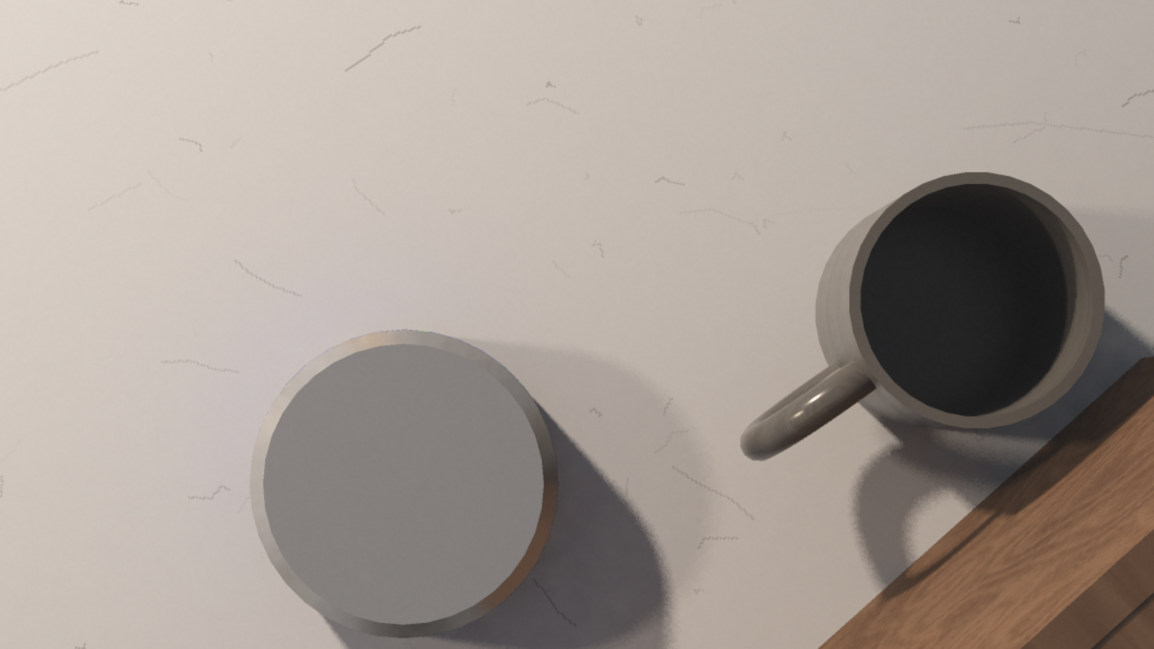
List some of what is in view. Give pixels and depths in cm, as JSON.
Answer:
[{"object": "mug", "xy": [948, 313], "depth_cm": 88.3}]

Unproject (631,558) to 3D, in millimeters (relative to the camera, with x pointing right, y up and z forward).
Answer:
(16, -67, 883)

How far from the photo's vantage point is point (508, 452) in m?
0.849

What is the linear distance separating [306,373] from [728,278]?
12.6 centimetres

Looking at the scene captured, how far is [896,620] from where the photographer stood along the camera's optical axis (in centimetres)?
81.3

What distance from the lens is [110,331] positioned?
0.883 metres

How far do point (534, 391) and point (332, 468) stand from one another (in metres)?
0.069

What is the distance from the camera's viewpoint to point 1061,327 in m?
0.839

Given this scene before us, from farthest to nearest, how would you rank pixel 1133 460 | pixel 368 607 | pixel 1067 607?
1. pixel 368 607
2. pixel 1133 460
3. pixel 1067 607

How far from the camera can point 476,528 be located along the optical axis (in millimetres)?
848

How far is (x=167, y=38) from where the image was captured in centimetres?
88.6

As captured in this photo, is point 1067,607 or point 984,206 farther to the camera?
point 984,206

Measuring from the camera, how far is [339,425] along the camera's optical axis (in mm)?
848

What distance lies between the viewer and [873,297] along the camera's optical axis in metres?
0.883

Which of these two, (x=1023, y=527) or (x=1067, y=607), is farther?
(x=1023, y=527)

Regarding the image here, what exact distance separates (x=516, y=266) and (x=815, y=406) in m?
0.119

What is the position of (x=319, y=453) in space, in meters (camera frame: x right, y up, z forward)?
(-0.071, -0.035, 0.848)

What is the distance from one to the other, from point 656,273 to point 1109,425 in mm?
141
